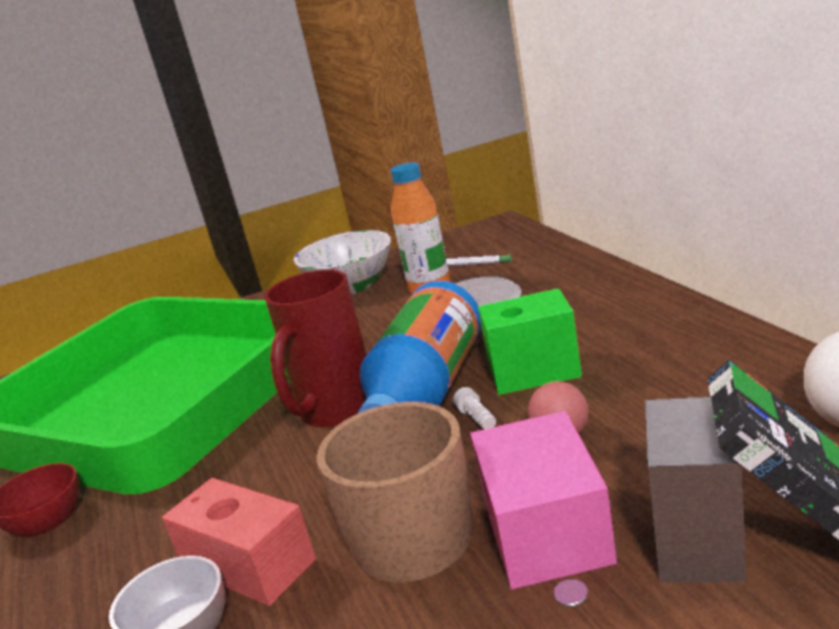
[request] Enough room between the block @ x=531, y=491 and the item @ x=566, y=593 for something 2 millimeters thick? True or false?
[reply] True
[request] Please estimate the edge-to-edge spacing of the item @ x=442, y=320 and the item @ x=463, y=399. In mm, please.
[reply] 7 millimeters
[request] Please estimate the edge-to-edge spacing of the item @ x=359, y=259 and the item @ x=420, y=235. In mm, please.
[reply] 23 millimeters
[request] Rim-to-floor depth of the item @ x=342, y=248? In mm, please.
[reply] 41 millimeters
